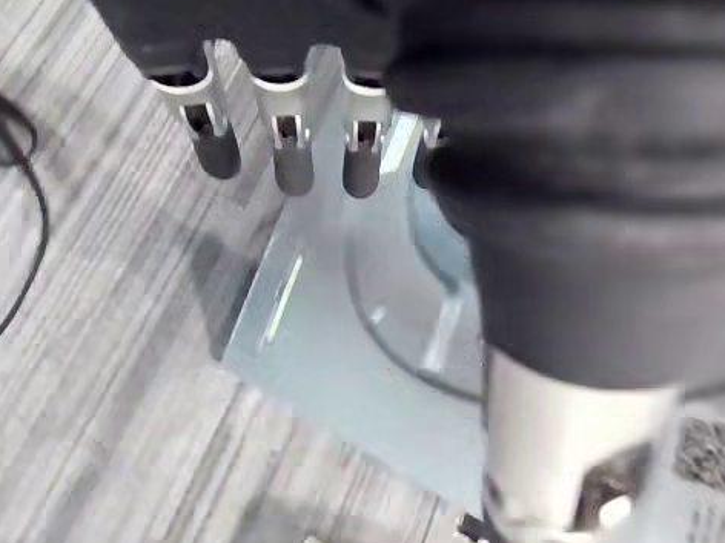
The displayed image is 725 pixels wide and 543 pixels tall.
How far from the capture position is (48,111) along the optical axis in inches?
19.51

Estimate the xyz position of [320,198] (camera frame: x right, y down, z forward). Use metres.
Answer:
(-0.050, -0.086, 0.540)

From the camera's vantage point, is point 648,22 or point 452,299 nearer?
point 648,22

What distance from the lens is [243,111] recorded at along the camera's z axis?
1.994ft

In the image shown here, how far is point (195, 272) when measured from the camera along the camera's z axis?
0.580 metres

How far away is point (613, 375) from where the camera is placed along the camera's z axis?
7.3cm

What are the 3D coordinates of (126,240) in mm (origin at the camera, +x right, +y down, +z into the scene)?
(-277, -37, 539)

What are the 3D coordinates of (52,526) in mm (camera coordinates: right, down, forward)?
(-339, 280, 509)

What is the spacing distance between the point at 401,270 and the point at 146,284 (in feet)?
1.146

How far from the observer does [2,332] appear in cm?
48.1

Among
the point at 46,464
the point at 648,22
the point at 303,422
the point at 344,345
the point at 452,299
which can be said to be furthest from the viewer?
the point at 303,422

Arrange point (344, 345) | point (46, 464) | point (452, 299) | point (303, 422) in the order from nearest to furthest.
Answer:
point (452, 299) < point (344, 345) < point (46, 464) < point (303, 422)

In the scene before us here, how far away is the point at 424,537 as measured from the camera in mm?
777

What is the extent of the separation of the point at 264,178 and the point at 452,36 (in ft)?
1.961

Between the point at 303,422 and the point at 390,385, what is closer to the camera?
the point at 390,385

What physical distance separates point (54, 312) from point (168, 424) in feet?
0.607

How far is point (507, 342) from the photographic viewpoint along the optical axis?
0.277ft

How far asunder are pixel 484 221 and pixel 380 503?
763 mm

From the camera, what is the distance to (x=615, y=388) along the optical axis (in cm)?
7.4

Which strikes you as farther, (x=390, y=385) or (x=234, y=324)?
(x=234, y=324)

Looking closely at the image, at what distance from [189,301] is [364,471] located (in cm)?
37.3

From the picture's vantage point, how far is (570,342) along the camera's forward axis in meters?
0.073

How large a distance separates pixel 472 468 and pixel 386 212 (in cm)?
23.2
